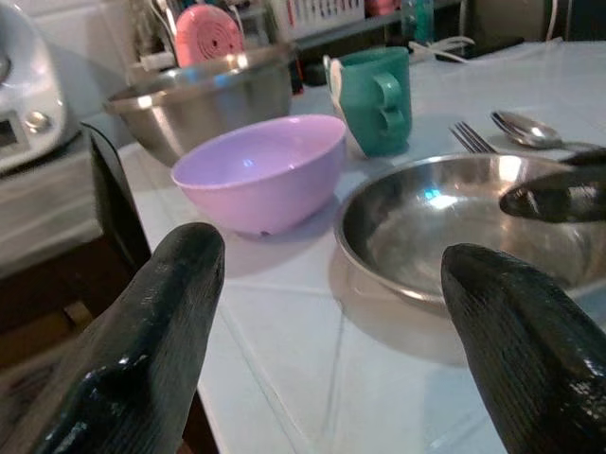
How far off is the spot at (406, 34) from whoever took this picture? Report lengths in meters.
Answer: roughly 0.833 meters
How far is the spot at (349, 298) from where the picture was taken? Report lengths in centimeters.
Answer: roughly 22.8 centimeters
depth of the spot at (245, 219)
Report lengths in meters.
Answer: roughly 0.280 meters
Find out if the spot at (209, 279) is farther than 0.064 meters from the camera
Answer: yes
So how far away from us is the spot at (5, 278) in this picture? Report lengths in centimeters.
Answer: roughly 40.0 centimeters
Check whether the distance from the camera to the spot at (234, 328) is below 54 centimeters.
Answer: yes
